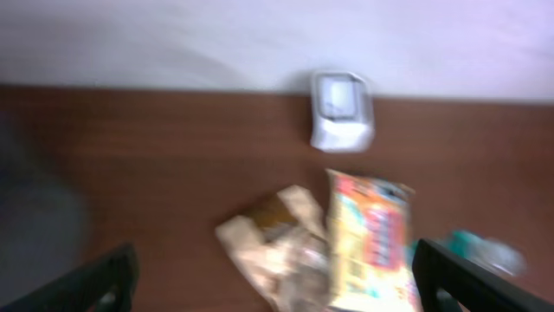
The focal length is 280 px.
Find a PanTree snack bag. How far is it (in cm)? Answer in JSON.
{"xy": [372, 277], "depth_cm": 39.4}
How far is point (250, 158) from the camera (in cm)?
51.4
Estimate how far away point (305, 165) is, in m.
0.518
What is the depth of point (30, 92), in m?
0.535
